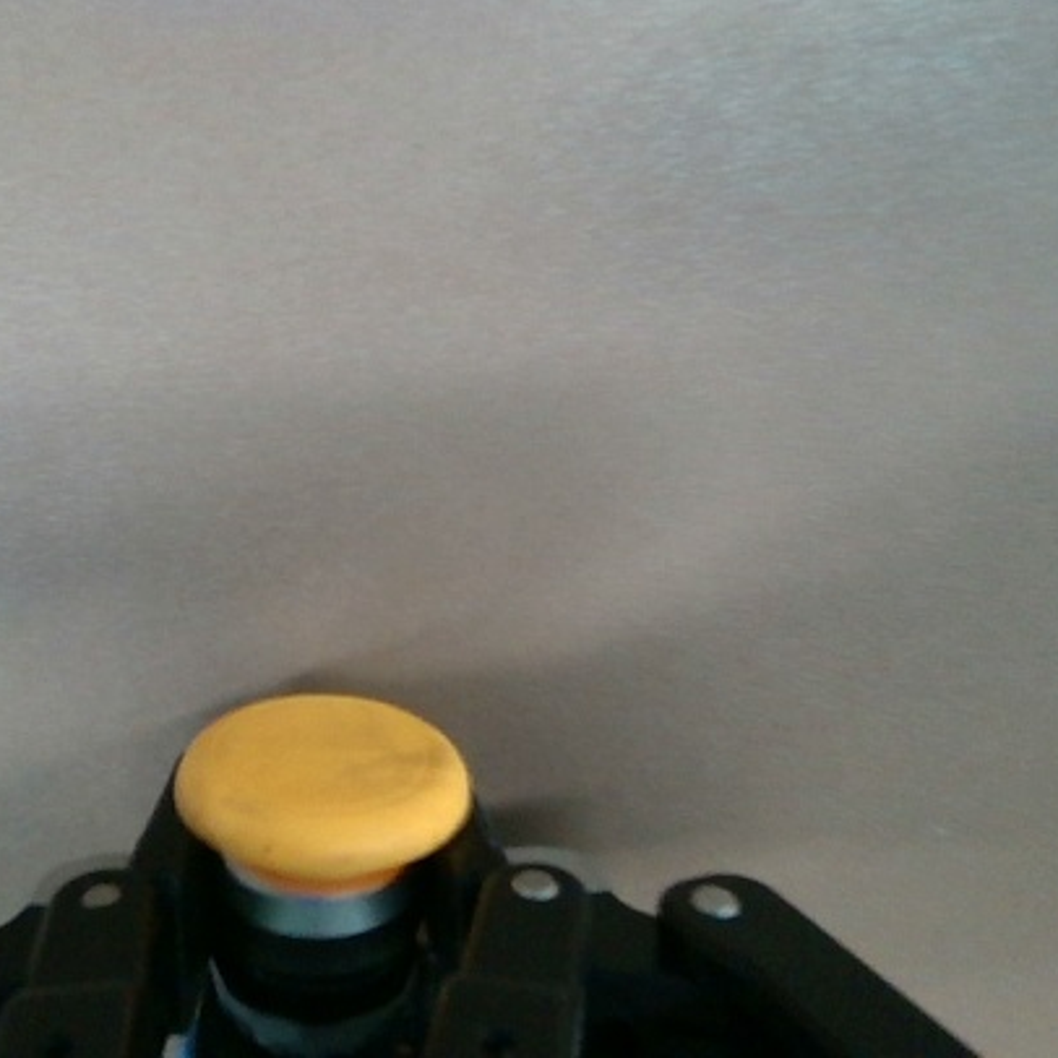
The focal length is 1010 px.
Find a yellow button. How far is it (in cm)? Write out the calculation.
Location: (321, 790)
Edges: (175, 794), (470, 794)
Apparent span = 470 − 175 = 295 px
Real span ≈ 3.7 cm
Depth = focal length × real span / apparent span = 1010 × 3.7 / 295 = 12.7 cm
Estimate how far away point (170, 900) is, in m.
0.121
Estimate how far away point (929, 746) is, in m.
0.148
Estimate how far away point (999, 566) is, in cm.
14.3
